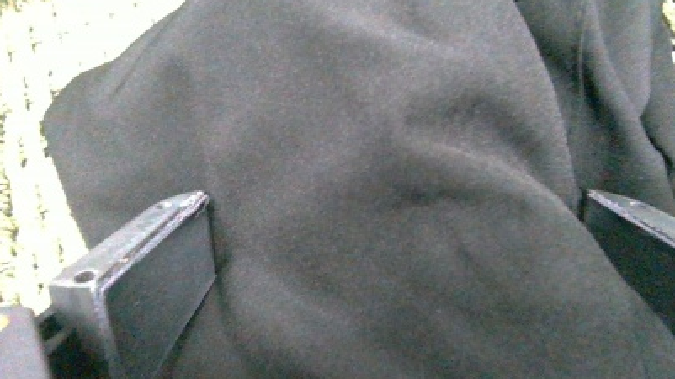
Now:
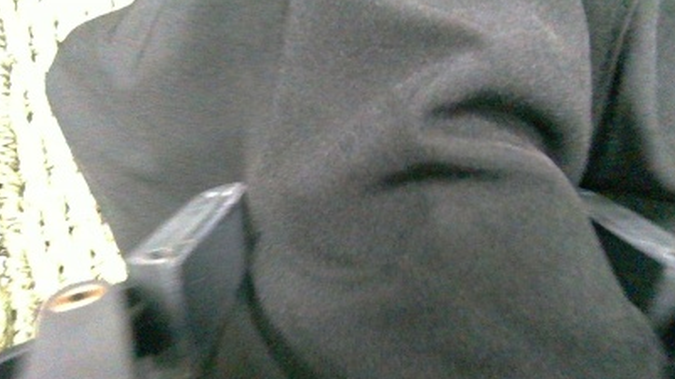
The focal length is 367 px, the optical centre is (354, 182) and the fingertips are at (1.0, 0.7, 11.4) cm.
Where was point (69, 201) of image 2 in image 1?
[63, 242]
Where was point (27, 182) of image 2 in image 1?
[21, 227]
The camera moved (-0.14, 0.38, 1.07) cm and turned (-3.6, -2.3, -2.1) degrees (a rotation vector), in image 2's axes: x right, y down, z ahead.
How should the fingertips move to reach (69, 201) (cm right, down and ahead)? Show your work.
In image 1: (63, 242)
Lens distortion: small
With the camera's turn undone = (63, 242) rotated by (3.6, 2.3, 2.1) degrees = (87, 207)
Disparity in x = 87 - 69 = 18 px
Pixels from centre = 87 - 354 = -267 px
Depth = (focal length × move right - pixels from centre × move ahead) / disparity = (367 × (-0.14) - (-267) × 1.07) / 18 = (-51.38 - (-285.69)) / 18 = 234.31 / 18 = 13.0 cm
Right of the camera = (x - centre x) × depth / focal length = (69 - 354) × 13.0 / 367 = -10.1 cm
Down from the camera = (y - centre y) × depth / focal length = (201 - 182) × 13.0 / 367 = 0.7 cm
From the fingertips = (right, down, depth) - fingertips = (-10.1, 0.7, 13.0) - (1.0, 0.7, 11.4) = (-11.1, 0.0, 1.6) cm
Between the fingers? no
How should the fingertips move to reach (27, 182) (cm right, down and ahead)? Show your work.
In image 1: (21, 227)
Lens distortion: small
With the camera's turn undone = (21, 227) rotated by (3.6, 2.3, 2.1) degrees = (47, 191)
Disparity in x = 47 - 27 = 20 px
Pixels from centre = 47 - 354 = -307 px
Depth = (focal length × move right - pixels from centre × move ahead) / disparity = (367 × (-0.14) - (-307) × 1.07) / 20 = (-51.38 - (-328.49)) / 20 = 277.11 / 20 = 13.9 cm
Right of the camera = (x - centre x) × depth / focal length = (27 - 354) × 13.9 / 367 = -12.4 cm
Down from the camera = (y - centre y) × depth / focal length = (182 - 182) × 13.9 / 367 = 0.0 cm
From the fingertips = (right, down, depth) - fingertips = (-12.4, 0.0, 13.9) - (1.0, 0.7, 11.4) = (-13.4, -0.7, 2.5) cm
Between the fingers? no
